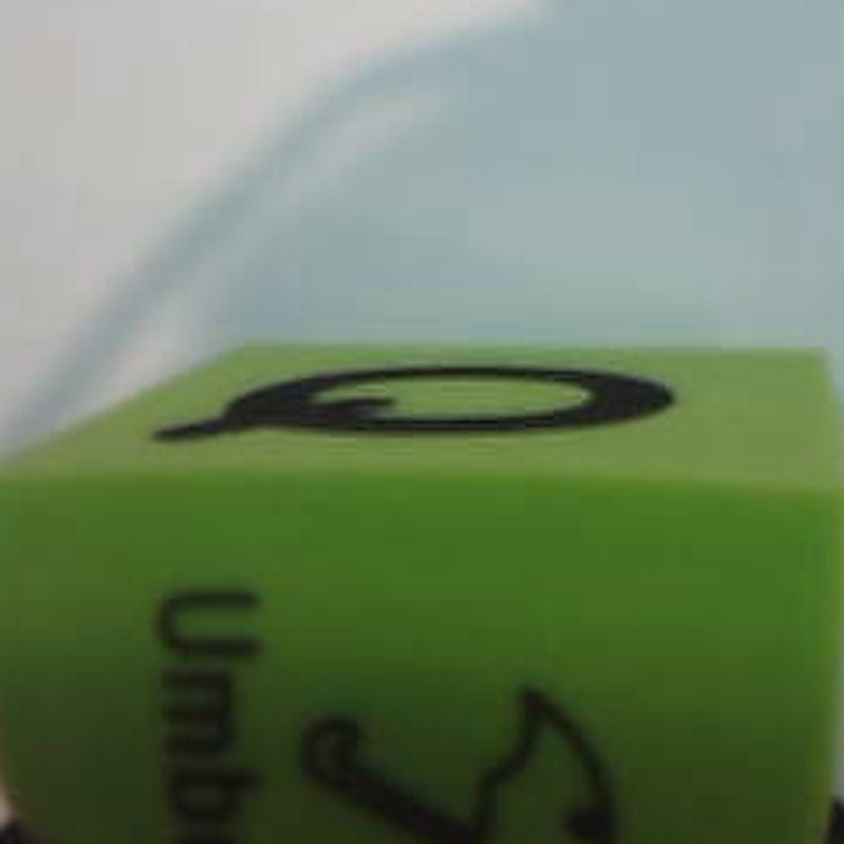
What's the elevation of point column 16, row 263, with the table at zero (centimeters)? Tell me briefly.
Its height is 0.0 cm.

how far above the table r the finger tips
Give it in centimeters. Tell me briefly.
The drop is 5.6 cm.

